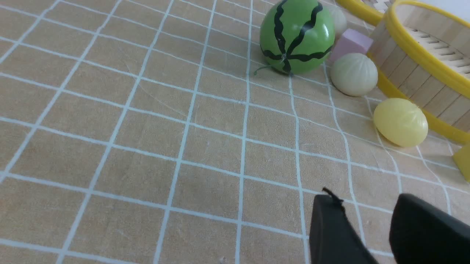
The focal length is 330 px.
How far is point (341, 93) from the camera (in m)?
0.371
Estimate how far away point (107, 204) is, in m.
0.200
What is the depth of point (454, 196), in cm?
31.2
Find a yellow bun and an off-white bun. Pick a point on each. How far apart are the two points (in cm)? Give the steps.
Yellow bun: pixel (400, 122), depth ≈ 32.2 cm
Off-white bun: pixel (354, 74), depth ≈ 36.2 cm
Difference in the image plane ≈ 6.2 cm
Depth difference = 36.2 - 32.2 = 4.0 cm
Total distance = sqrt(difference in the image plane^2 + depth difference^2) = sqrt(6.2^2 + 4.0^2) = 7.4 cm
